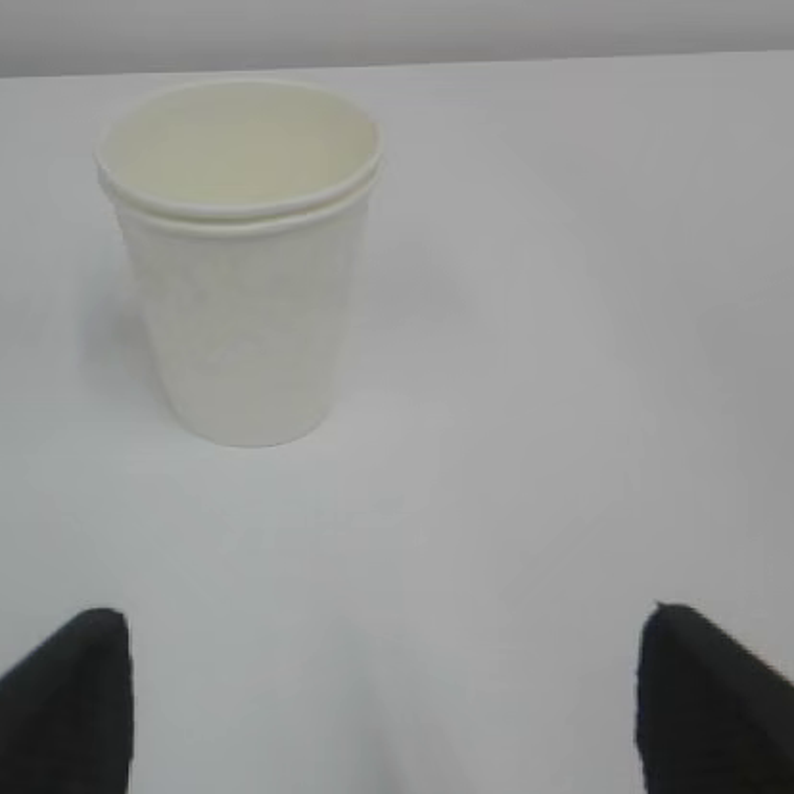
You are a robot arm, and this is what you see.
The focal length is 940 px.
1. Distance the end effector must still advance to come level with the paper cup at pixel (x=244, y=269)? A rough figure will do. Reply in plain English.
About 13 cm along the axis.
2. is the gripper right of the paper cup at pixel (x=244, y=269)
Yes
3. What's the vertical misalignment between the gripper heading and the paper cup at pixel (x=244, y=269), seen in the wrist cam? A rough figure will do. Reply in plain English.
Approximately 3 cm up.
